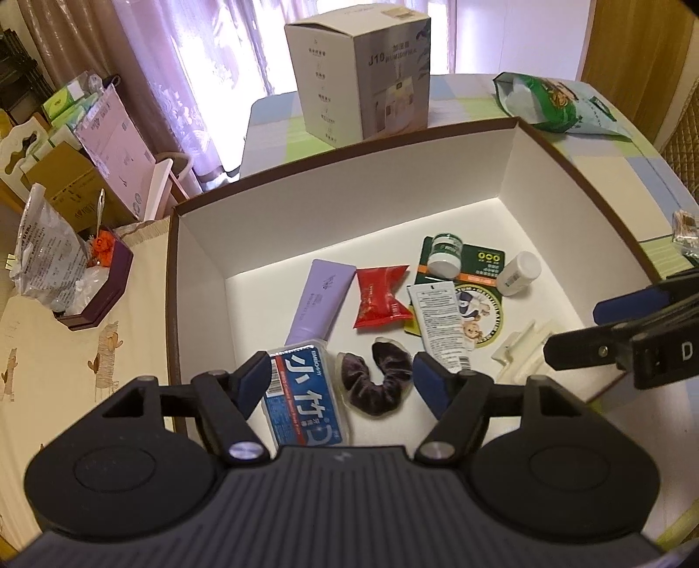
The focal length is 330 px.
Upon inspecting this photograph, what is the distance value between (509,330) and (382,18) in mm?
361

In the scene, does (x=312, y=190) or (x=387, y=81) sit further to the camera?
(x=387, y=81)

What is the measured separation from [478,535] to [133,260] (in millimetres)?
946

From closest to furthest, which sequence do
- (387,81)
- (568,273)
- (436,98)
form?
(568,273) → (387,81) → (436,98)

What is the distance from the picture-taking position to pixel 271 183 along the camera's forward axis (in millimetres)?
257

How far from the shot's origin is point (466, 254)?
12.52 inches

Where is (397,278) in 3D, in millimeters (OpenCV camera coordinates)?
(51, 0, 299)

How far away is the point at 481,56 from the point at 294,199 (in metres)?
1.25

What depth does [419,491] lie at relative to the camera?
4.8cm

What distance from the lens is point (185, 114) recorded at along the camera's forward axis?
126.7 centimetres

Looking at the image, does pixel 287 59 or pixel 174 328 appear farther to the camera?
pixel 287 59

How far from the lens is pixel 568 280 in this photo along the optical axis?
0.27m

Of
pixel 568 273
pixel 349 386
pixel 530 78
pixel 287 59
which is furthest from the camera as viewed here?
pixel 287 59

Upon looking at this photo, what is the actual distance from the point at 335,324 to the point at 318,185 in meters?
0.13

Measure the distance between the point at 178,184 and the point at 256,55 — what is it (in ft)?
2.10

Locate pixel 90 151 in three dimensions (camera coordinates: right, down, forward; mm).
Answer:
(-696, -350, 643)

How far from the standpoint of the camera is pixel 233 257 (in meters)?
0.32

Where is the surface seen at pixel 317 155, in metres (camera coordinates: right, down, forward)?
(-0.021, -0.100, 0.251)

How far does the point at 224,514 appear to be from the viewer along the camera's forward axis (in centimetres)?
4.1

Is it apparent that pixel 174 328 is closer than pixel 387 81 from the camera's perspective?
Yes

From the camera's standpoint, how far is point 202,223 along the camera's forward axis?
0.26 m

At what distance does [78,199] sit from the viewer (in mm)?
709

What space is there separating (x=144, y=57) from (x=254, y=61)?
1.668 ft
